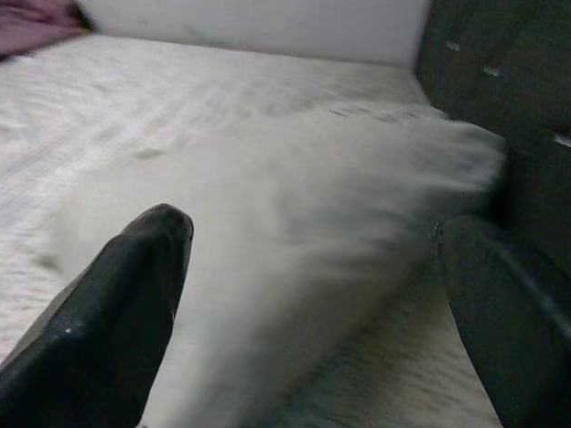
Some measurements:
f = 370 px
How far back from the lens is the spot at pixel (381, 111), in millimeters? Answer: 506 millimeters.
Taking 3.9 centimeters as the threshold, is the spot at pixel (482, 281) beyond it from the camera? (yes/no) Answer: Yes.
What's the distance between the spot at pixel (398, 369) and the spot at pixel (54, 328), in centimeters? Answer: 37.6 centimeters.
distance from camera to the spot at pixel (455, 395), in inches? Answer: 14.0 inches.
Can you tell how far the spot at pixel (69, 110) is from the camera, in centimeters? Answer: 84.1 centimeters.
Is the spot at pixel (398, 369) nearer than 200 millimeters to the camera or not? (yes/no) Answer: No.
